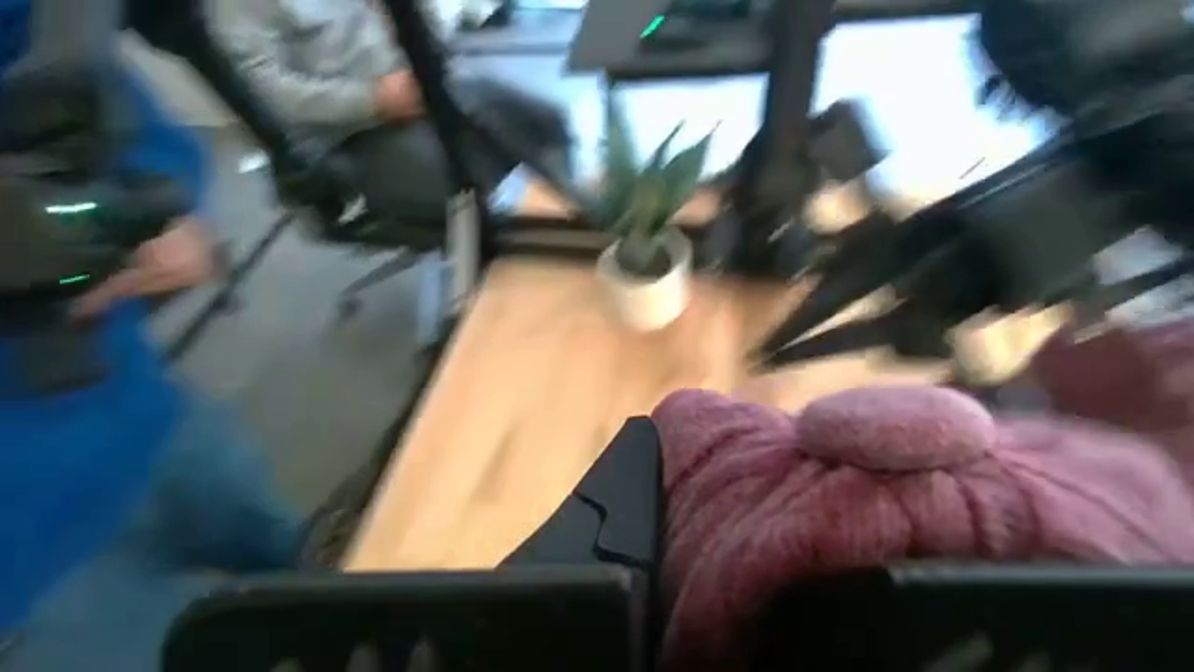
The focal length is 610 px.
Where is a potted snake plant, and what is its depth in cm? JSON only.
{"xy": [648, 187], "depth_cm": 62.5}
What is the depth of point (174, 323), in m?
2.36
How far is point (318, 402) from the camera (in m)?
1.98
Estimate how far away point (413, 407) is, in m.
0.72
